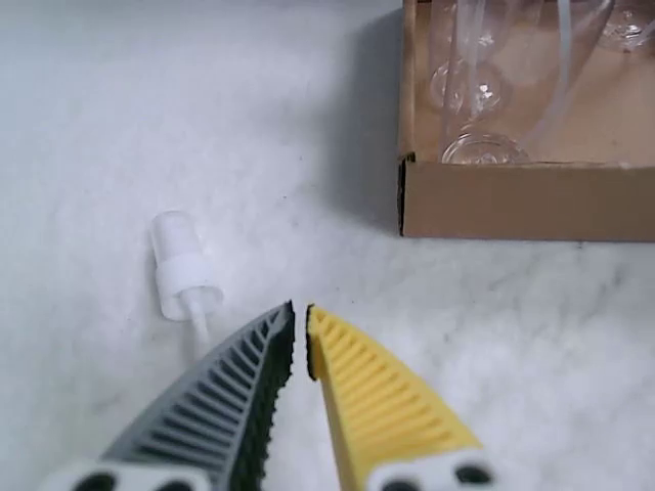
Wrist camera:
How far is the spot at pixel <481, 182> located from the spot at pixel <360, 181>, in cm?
around 6.2 cm
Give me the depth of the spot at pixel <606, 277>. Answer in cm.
around 16.4 cm
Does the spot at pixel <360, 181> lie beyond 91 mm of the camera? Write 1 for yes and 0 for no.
1
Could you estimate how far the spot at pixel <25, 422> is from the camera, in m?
around 0.164 m
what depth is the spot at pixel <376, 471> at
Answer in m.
around 0.077 m
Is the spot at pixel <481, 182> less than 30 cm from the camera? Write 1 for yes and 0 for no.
1
